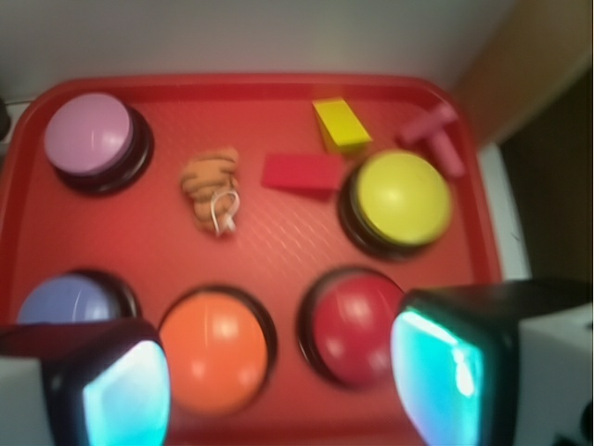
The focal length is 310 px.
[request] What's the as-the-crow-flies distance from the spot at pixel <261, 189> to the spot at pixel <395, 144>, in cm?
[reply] 12.2
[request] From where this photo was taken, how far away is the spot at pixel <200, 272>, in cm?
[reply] 22.7
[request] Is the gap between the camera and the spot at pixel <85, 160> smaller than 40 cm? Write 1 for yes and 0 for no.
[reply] 1
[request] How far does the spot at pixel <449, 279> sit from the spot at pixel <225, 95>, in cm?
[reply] 23.9
